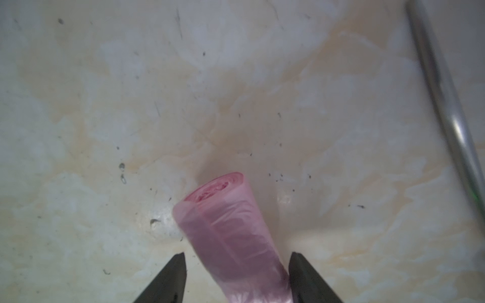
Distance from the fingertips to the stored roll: 3.6 cm.
